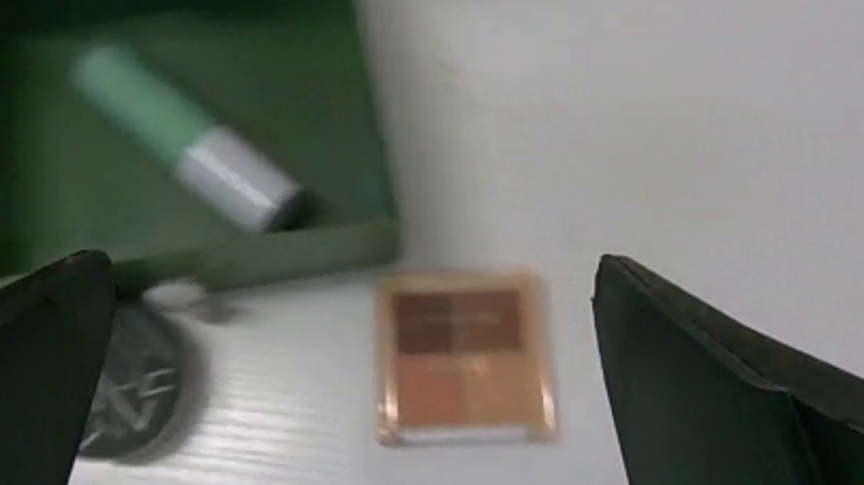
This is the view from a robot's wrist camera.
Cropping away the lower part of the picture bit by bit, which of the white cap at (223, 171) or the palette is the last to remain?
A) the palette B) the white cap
B) the white cap
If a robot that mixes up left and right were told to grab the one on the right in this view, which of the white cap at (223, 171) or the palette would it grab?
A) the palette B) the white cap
B) the white cap
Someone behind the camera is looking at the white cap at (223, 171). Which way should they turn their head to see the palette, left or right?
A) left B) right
B) right
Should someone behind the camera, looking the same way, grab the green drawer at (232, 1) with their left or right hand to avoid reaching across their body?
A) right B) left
B) left
